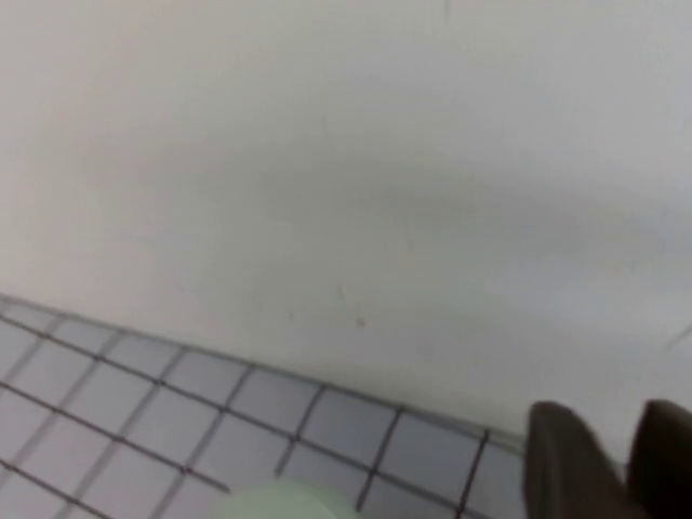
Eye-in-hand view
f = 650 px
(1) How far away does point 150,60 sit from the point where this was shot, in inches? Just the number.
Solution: 9.3
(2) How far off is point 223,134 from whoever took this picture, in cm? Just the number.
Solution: 24.8
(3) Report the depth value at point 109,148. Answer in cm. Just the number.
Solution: 28.2
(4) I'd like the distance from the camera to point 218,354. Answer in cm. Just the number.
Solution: 37.8
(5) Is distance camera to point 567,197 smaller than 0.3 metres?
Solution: yes
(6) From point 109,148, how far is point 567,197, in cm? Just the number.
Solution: 18.8
